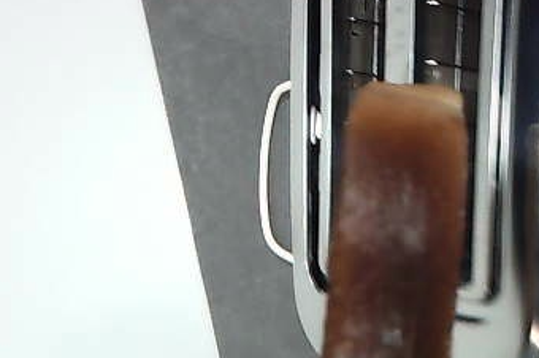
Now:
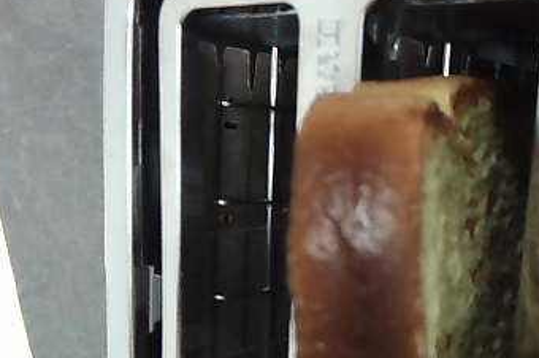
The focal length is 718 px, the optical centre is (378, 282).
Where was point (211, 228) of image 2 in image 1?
[344, 89]
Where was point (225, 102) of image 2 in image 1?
[352, 18]
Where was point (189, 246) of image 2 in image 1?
[334, 94]
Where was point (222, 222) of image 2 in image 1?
[350, 86]
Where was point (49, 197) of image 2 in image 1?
[221, 158]
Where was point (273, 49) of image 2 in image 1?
out of view
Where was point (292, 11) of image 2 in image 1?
out of view
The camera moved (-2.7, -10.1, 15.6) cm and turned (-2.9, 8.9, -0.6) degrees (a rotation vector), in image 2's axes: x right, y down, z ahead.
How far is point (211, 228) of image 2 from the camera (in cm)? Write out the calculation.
Match in image 1: (344, 89)
Lens distortion: small
With the camera's turn undone = (344, 89) rotated by (2.9, -8.9, 0.6) degrees = (231, 44)
Parallax in y = 44 - 228 = -184 px
Pixels from centre = 44 - 282 = -238 px
Depth = (focal length * move down - pixels from centre * move ahead) / parallax = (718 * (-10.1) - (-238) * 15.6) / (-184) = (-7251.8 - (-3712.8)) / (-184) = -3539 / (-184) = 19.2 cm
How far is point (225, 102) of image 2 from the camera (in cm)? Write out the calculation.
Match in image 1: (352, 18)
Lens distortion: small
With the camera's turn undone = (352, 18) rotated by (2.9, -8.9, 0.6) degrees = (240, -30)
Parallax in y = -30 - 102 = -132 px
Pixels from centre = -30 - 282 = -312 px
Depth = (focal length * move down - pixels from centre * move ahead) / parallax = (718 * (-10.1) - (-312) * 15.6) / (-132) = (-7251.8 - (-4867.2)) / (-132) = -2384.6 / (-132) = 18.1 cm
